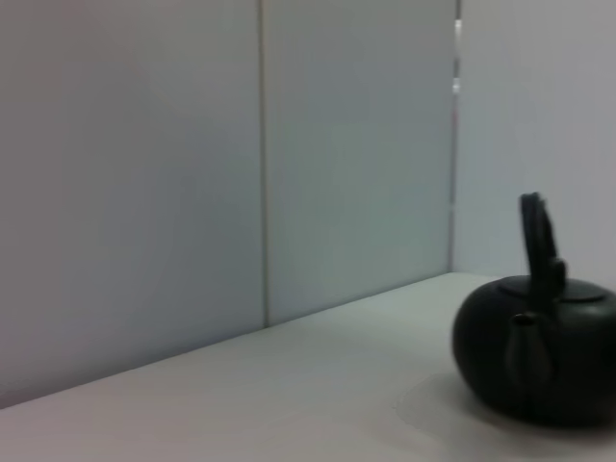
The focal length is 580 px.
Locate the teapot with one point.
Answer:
(539, 356)

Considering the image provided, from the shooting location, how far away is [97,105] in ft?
1.542

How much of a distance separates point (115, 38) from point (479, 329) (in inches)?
14.16

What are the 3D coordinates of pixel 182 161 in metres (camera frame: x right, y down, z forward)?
(-0.108, -0.066, 0.533)

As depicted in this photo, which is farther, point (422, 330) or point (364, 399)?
point (422, 330)

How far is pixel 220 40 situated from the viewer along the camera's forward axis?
550 millimetres

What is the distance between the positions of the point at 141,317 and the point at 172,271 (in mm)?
49

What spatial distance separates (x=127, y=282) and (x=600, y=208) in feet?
1.991

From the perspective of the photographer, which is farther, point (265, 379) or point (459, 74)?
point (459, 74)

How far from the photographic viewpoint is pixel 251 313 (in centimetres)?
61.5

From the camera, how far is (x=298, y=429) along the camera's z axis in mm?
400

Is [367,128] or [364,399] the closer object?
[364,399]

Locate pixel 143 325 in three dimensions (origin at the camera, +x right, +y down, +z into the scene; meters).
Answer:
(-0.140, 0.082, 0.522)

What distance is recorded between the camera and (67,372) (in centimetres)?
47.6

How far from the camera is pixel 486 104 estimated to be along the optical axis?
850mm

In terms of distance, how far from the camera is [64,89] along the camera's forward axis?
1.477ft

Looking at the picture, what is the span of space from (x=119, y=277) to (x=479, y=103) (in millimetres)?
590

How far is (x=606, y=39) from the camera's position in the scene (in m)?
0.738
